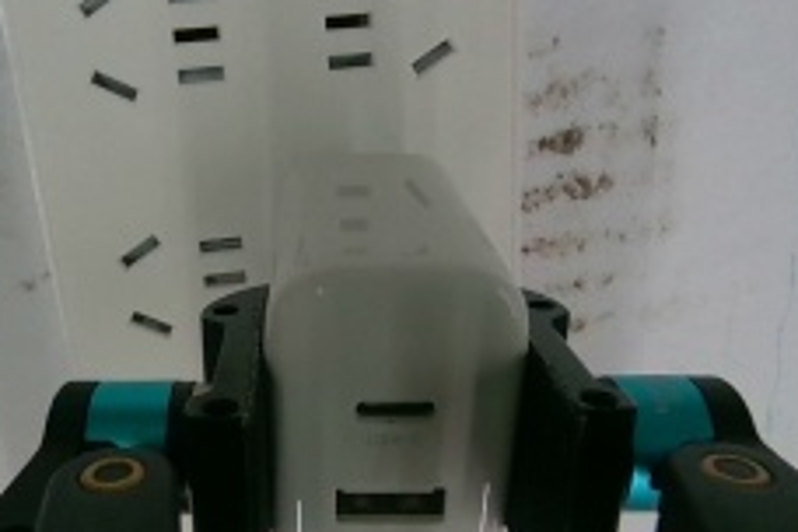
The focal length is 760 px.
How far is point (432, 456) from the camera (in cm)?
8.8
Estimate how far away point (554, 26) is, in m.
0.160
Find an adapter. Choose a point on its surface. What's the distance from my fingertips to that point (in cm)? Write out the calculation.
Where the fingertips would meet: at (356, 348), depth ≈ 11.2 cm
Adapter: at (397, 320), depth ≈ 8.2 cm
Ahead = object depth - fingertip depth = 8.2 - 11.2 = -3.0 cm
Right of the fingertips ≈ 0.2 cm
Down from the fingertips ≈ -0.5 cm
Total distance = sqrt(ahead^2 + right^2 + down^2) = sqrt((-3.0)^2 + 0.2^2 + (-0.5)^2) = 3.0 cm
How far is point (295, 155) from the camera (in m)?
0.133
